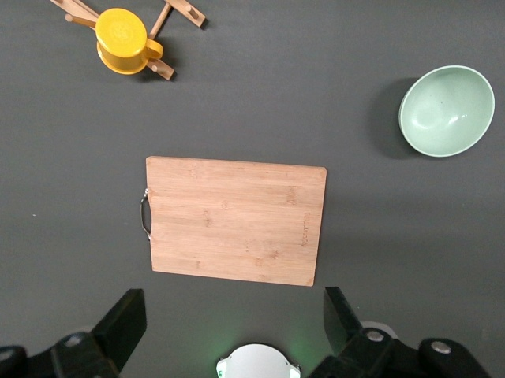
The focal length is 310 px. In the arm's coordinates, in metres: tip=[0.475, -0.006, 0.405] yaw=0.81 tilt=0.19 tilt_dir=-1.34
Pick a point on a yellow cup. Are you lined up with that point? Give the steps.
Yellow cup: pixel (125, 47)
Spot straight below the gripper: (272, 172)
Error right in the picture ≈ -0.202 m
Error up in the picture ≈ 0.197 m
Picture right, in the arm's axes = (cos(yaw), sin(yaw)) = (cos(0.81), sin(0.81)) = (0.689, 0.724)
Picture up, in the arm's axes = (-sin(yaw), cos(yaw)) = (-0.724, 0.689)
Move = error right * picture right + error up * picture up = -0.202 * (0.689, 0.724) + 0.197 * (-0.724, 0.689) = (-0.282, -0.011) m
Target = tip + move = (0.475, -0.006) + (-0.282, -0.011) = (0.193, -0.017) m
Distance to move = sqrt((-0.282)^2 + (-0.011)^2) = 0.282 m
Lined up (within 0.02 m)? 0.282 >= 0.02, so no
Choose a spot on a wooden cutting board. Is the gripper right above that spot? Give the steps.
Wooden cutting board: pixel (230, 220)
Spot straight below the gripper: (272, 172)
Error right in the picture ≈ -0.080 m
Error up in the picture ≈ -0.093 m
Picture right, in the arm's axes = (cos(yaw), sin(yaw)) = (cos(0.81), sin(0.81)) = (0.689, 0.724)
Picture up, in the arm's axes = (-sin(yaw), cos(yaw)) = (-0.724, 0.689)
Move = error right * picture right + error up * picture up = -0.080 * (0.689, 0.724) + (-0.093) * (-0.724, 0.689) = (0.012, -0.122) m
Target = tip + move = (0.475, -0.006) + (0.012, -0.122) = (0.487, -0.128) m
Distance to move = sqrt(0.012^2 + (-0.122)^2) = 0.123 m
Lined up (within 0.02 m)? 0.123 >= 0.02, so no
